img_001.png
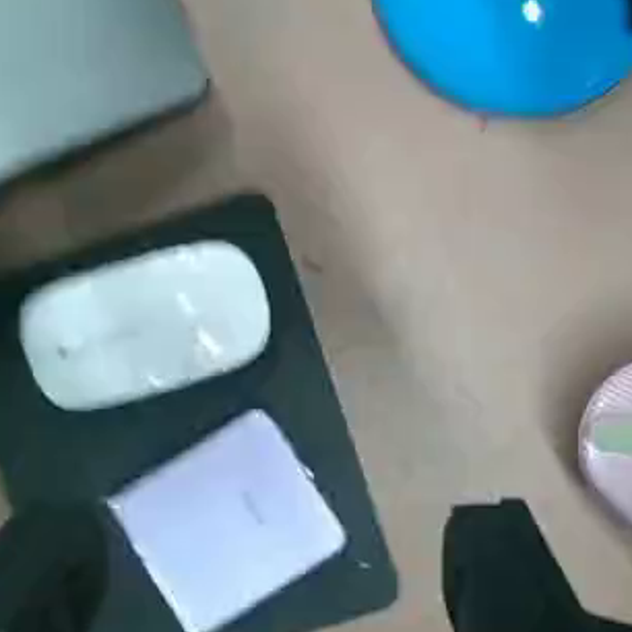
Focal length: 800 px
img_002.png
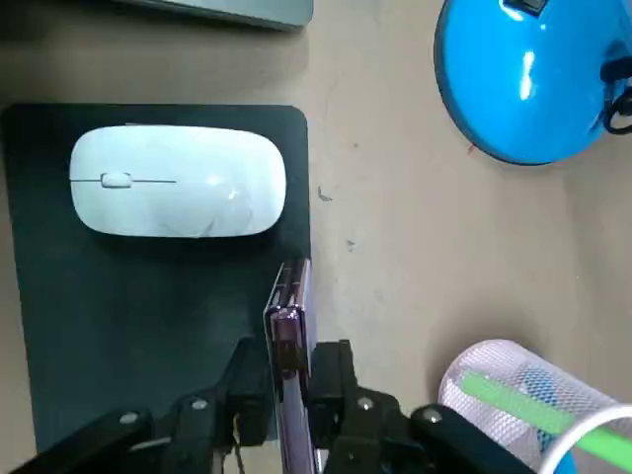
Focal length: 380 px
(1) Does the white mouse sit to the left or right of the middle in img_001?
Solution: left
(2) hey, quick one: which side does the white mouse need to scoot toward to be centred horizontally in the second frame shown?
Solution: right
